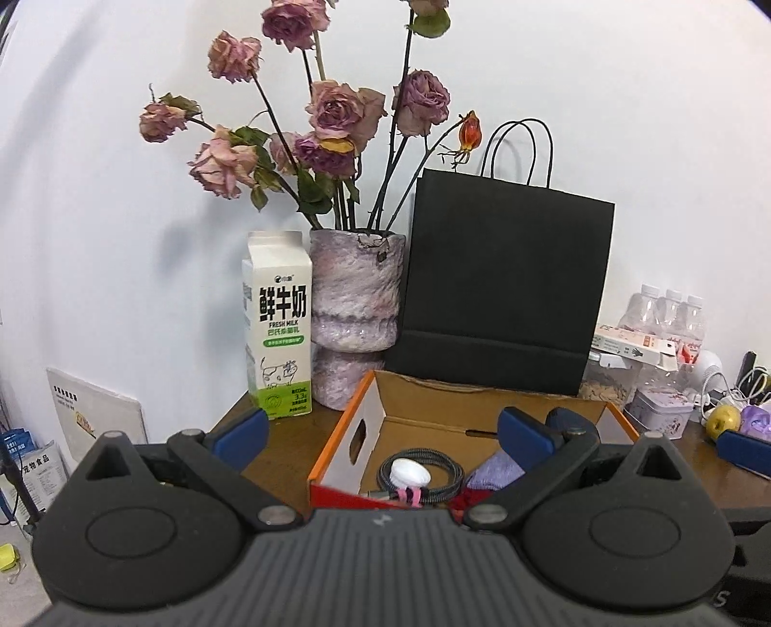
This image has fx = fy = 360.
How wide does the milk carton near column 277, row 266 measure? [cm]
About 7.7cm.

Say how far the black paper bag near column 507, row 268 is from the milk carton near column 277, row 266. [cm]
About 27.2cm.

